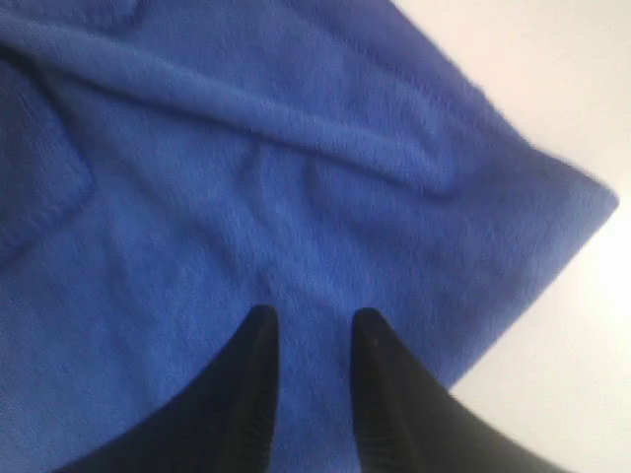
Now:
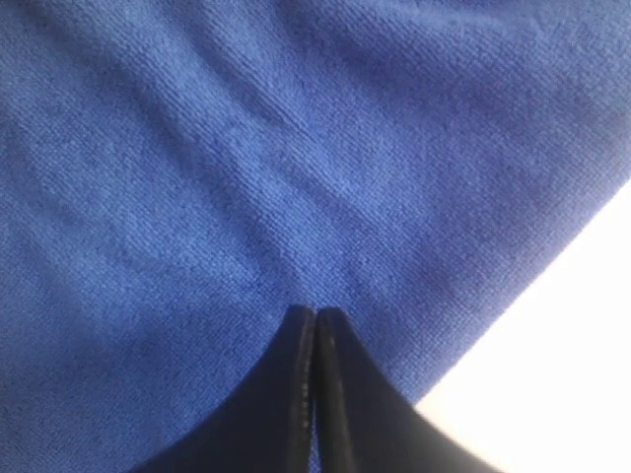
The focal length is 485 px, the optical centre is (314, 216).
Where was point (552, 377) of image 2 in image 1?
out of view
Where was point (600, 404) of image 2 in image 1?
out of view
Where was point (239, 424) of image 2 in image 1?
on the gripper
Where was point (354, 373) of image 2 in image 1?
on the gripper
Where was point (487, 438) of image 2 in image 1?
out of view
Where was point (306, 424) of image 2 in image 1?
on the gripper
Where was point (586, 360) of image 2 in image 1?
out of view
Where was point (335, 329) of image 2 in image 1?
on the gripper
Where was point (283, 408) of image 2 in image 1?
on the gripper
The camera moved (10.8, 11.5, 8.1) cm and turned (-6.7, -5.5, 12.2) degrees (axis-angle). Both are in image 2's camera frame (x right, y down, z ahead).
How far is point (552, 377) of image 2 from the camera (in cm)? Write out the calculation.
Match in image 1: out of view, so can't triangulate
Depth by eye ≈ 15.0 cm
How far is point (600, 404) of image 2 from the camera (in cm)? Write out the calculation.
Match in image 1: out of view, so can't triangulate
Depth by eye ≈ 15.2 cm
